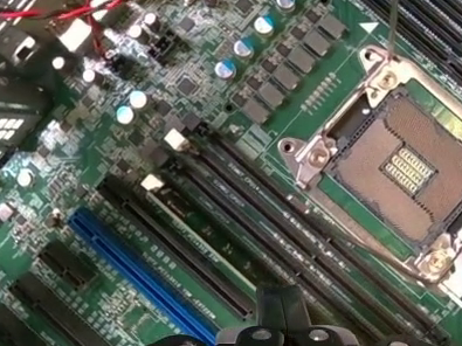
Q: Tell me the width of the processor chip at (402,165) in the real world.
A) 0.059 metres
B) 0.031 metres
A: A
